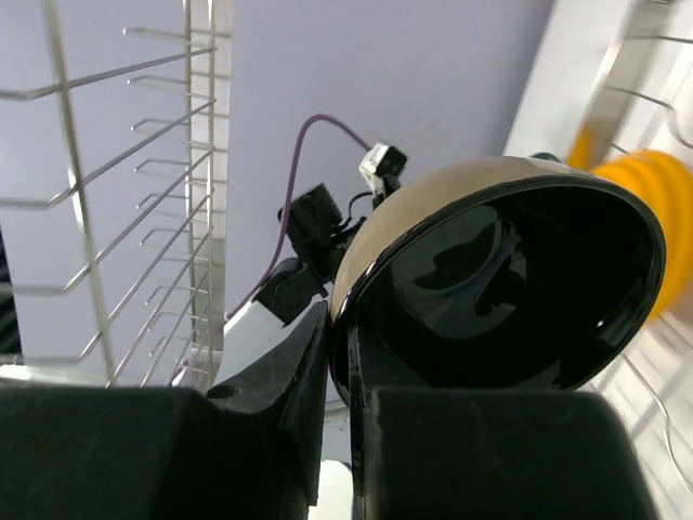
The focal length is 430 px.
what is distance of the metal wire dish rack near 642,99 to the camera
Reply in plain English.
Roughly 29.7 centimeters.
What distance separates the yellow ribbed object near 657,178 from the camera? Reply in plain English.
Looks like 25.0 centimeters.
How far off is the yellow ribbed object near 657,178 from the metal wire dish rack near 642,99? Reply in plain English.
I'd say 8.3 centimeters.
